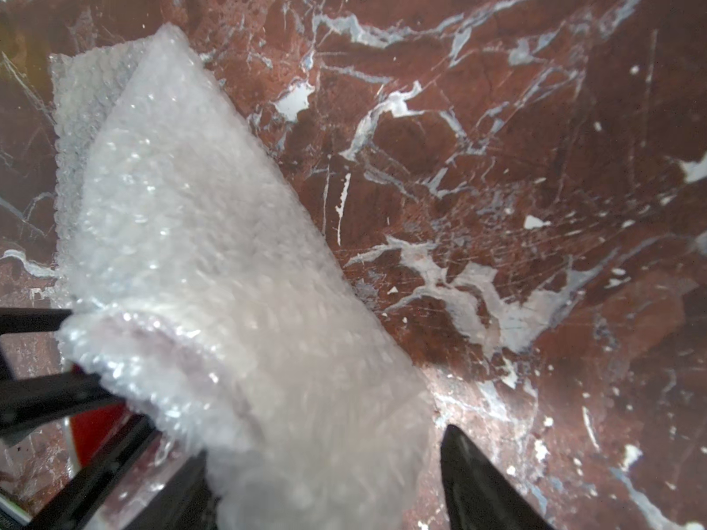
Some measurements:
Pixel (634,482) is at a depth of 0.119 meters.
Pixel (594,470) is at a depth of 0.122 meters.
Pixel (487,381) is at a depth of 0.131 meters.
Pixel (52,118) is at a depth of 0.201 meters.
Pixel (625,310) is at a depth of 0.115 meters.
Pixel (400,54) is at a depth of 0.130 meters.
